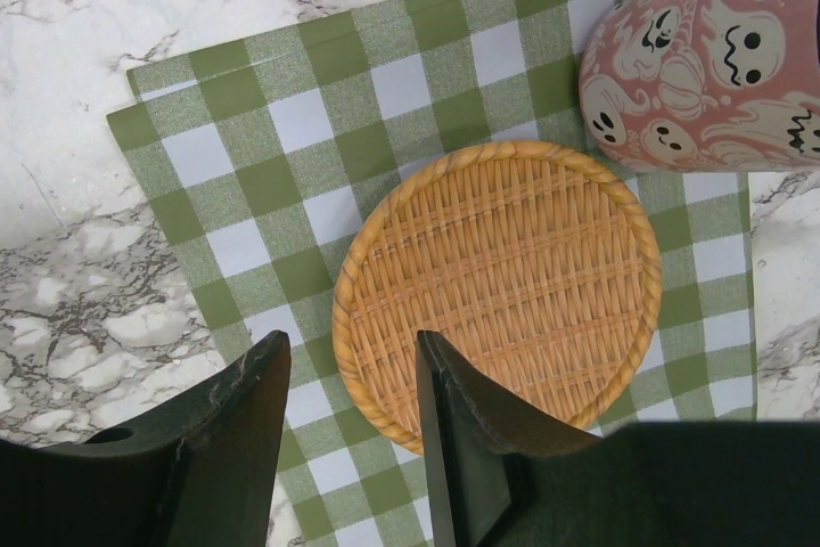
Pushing the round wicker plate at x=503, y=253 to the mug moves it, in depth from the camera, closer
The green-and-white checked cloth at x=288, y=120 lies, in relation to the round wicker plate at x=503, y=253, on the left side of it in the image.
compared to the mug, the round wicker plate at x=503, y=253 is more to the left in this shot.
The vertical direction in the picture that takes the round wicker plate at x=503, y=253 to the mug is up.
The answer for where the round wicker plate at x=503, y=253 is vertically in the image relative to the green-and-white checked cloth at x=288, y=120 is down.
